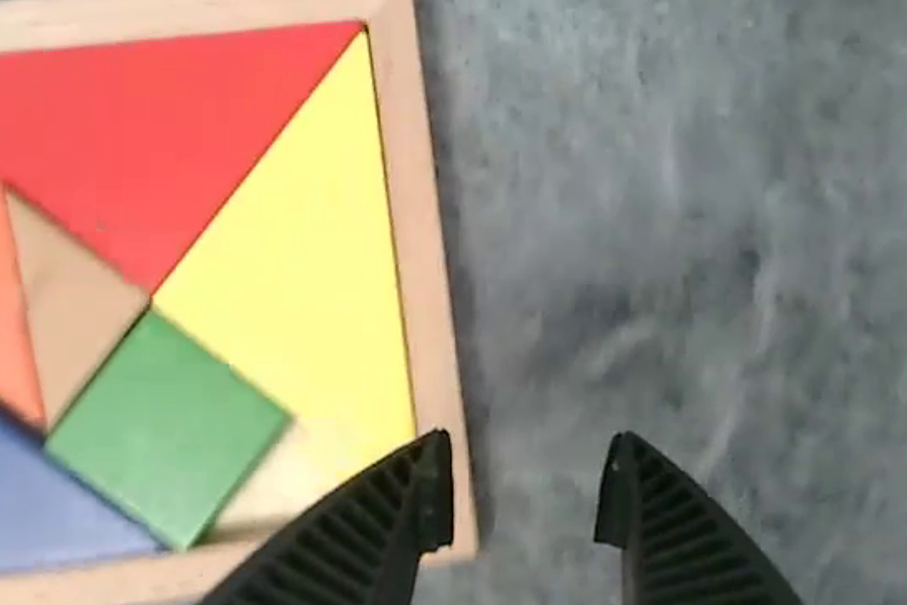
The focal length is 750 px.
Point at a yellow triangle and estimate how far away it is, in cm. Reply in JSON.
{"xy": [286, 288], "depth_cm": 15.2}
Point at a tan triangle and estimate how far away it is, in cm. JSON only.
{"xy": [83, 304], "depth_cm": 15.0}
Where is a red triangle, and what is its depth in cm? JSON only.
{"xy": [132, 138], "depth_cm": 14.9}
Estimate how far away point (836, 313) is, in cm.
17.0
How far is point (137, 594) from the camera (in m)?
0.153
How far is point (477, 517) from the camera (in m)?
0.167
